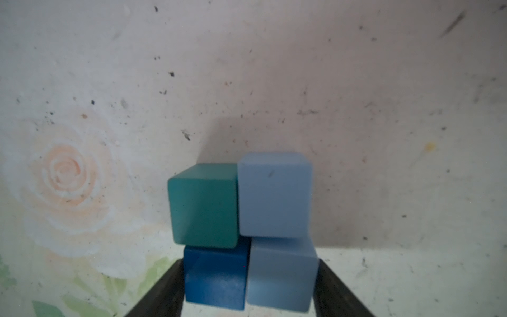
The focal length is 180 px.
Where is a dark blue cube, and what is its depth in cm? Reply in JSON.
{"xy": [215, 270], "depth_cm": 8.3}
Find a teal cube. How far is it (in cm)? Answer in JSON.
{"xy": [203, 188], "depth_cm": 7.5}
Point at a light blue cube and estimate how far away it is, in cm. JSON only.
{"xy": [273, 174], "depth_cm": 7.1}
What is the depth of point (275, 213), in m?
0.074
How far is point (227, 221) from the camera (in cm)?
7.7
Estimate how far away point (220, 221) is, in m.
0.077
